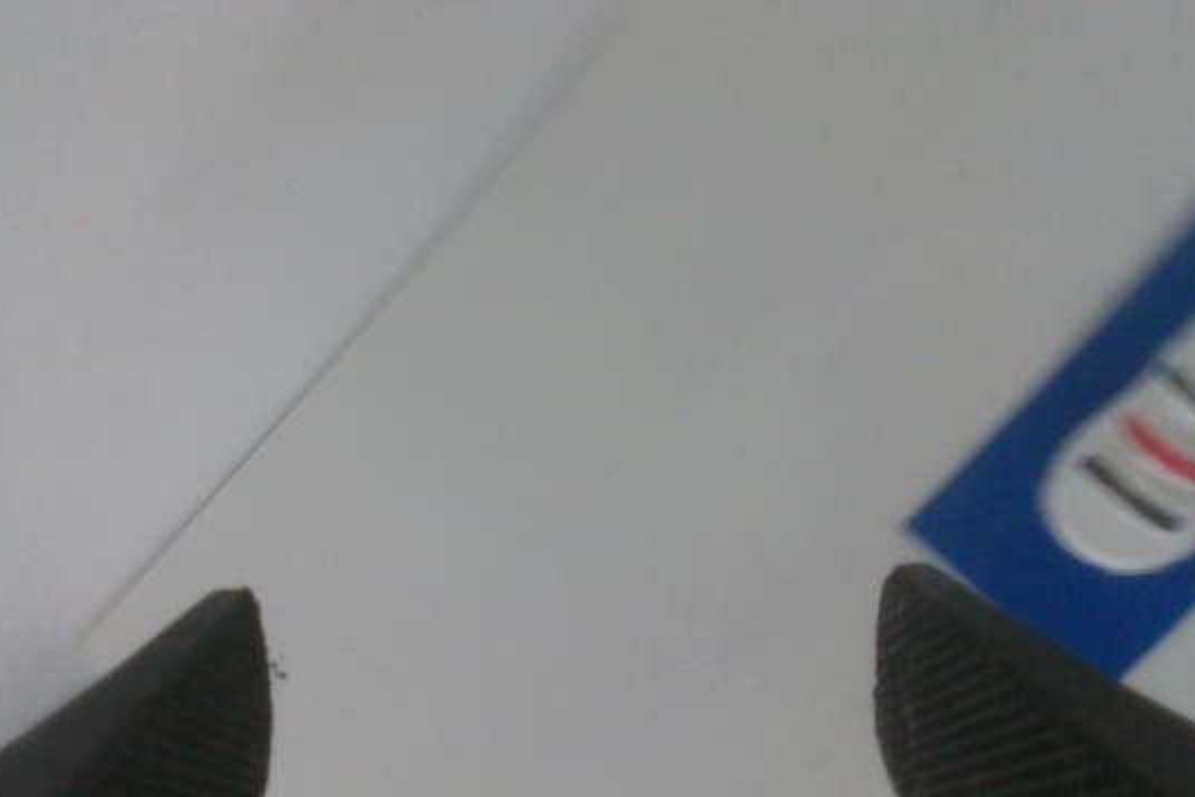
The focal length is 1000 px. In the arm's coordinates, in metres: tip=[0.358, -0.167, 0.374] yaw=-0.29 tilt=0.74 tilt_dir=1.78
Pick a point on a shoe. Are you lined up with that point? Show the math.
Shoe: pixel (1160, 452)
Going straight down, the gripper lands at: (900, 667)
Gap right in the image ≈ 0.104 m
Gap up in the image ≈ 0.076 m
Image right, in the arm's axes = (cos(yaw), sin(yaw)) = (cos(-0.29), sin(-0.29)) = (0.958, -0.286)
Image up, in the arm's axes = (-sin(yaw), cos(yaw)) = (0.286, 0.958)
Move = gap right * image right + gap up * image up = 0.104 * (0.958, -0.286) + 0.076 * (0.286, 0.958) = (0.121, 0.043) m
Goal = tip + move = (0.358, -0.167) + (0.121, 0.043) = (0.479, -0.124) m
Distance to move = sqrt(0.121^2 + 0.043^2) = 0.128 m
Lined up (within 0.02 m)? 0.128 >= 0.02, so no
